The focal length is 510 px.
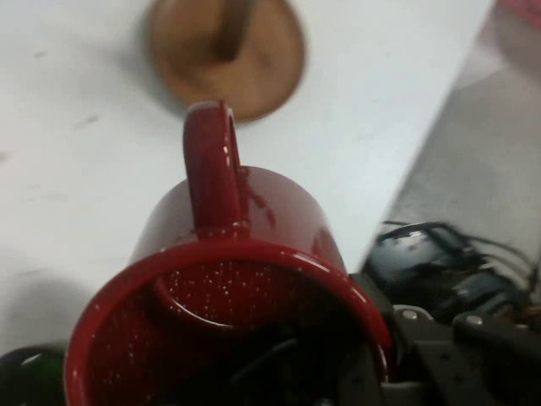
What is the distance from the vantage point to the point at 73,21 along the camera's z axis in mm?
453

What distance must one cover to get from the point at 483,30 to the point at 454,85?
159 millimetres

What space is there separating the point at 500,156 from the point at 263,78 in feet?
3.109

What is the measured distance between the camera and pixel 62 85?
444 millimetres

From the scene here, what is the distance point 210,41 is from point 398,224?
0.797m

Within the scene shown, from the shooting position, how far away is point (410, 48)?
516 millimetres

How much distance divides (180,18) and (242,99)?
0.298ft

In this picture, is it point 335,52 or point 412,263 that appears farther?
point 412,263

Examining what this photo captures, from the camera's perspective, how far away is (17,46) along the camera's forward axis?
0.441 m

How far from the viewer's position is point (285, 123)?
1.576 ft

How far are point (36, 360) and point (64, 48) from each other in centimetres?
26.2

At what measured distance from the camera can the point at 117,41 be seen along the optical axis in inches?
18.03

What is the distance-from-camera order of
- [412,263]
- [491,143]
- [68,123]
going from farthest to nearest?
[491,143] → [412,263] → [68,123]

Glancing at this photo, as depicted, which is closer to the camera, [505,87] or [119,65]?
[119,65]

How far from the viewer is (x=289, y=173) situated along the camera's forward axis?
47.7 centimetres

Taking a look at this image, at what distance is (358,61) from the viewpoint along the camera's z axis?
503 mm

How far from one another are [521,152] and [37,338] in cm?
117.7

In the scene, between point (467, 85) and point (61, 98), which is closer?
point (61, 98)

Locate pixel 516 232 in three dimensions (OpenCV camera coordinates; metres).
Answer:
(0.585, 0.071, 1.233)

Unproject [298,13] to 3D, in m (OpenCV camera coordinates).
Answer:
(0.026, -0.181, 0.490)

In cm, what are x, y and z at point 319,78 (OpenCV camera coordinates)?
(4.6, -12.0, 49.3)

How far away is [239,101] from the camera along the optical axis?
0.470m

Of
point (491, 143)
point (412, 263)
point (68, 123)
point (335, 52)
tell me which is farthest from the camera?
point (491, 143)
